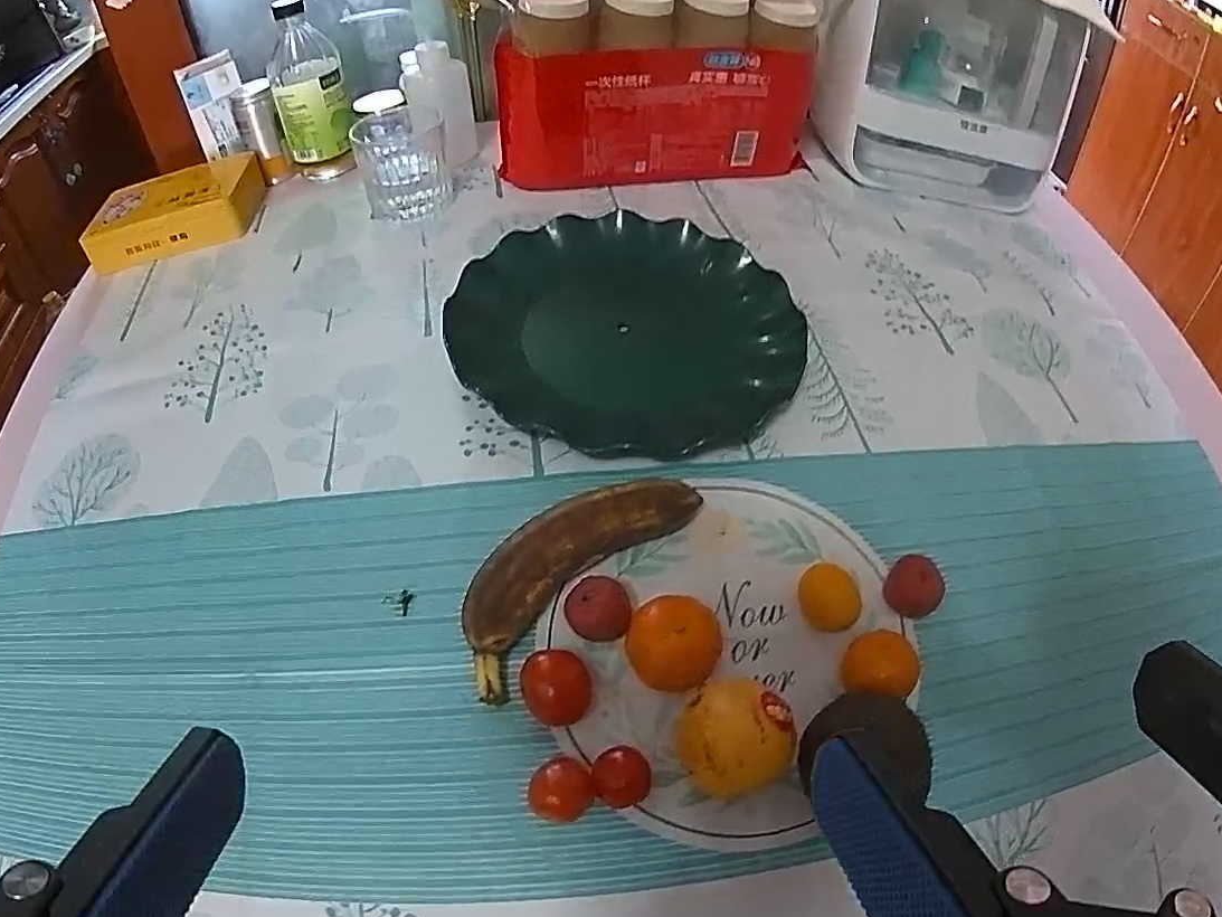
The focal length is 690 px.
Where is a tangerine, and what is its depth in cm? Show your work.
Location: (676, 640)
Opposite edges: (624, 643), (721, 643)
Apparent span = 721 - 624 = 97 px
Real span ≈ 4.5 cm
Depth = focal length * real span / apparent span = 690 * 4.5 / 97 = 32.0 cm
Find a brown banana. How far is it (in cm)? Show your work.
Location: (583, 528)
Opposite edges: (473, 651), (650, 479)
Apparent span = sqrt((650 - 473)^2 + (651 - 479)^2) = 247 px
Real span ≈ 12.6 cm
Depth = focal length * real span / apparent span = 690 * 12.6 / 247 = 35.2 cm
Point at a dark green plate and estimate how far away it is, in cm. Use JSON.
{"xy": [626, 331], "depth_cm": 44.7}
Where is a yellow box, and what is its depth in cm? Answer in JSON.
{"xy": [204, 205], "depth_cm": 53.6}
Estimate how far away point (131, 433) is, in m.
0.448
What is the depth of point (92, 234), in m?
0.544
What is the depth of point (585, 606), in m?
0.324
